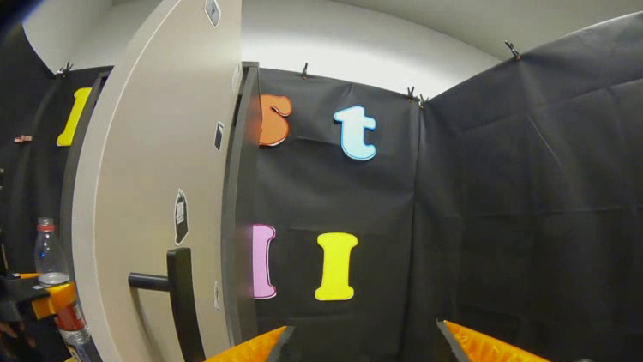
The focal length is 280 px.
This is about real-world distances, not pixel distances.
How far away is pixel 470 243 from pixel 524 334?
367 mm

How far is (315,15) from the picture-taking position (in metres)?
1.352

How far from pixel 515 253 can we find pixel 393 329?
68.2cm

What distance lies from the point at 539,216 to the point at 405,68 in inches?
47.69

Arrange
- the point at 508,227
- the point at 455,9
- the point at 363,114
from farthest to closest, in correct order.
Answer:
the point at 455,9 → the point at 363,114 → the point at 508,227

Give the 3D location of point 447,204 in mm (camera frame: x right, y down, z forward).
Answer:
(438, 89, 877)

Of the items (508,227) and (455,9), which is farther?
(455,9)

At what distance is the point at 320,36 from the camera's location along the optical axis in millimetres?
1308

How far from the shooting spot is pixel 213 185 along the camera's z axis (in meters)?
0.340

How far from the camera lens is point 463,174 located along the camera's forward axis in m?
0.821

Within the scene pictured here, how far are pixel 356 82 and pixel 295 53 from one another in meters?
0.369

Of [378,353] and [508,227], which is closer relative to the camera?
[508,227]

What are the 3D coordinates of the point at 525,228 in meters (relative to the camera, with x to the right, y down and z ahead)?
(0.513, 0.129, 0.543)

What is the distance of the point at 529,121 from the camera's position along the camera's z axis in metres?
0.566

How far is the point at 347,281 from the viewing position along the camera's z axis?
984mm

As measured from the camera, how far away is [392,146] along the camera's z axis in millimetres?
1127

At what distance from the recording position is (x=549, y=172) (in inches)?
19.55
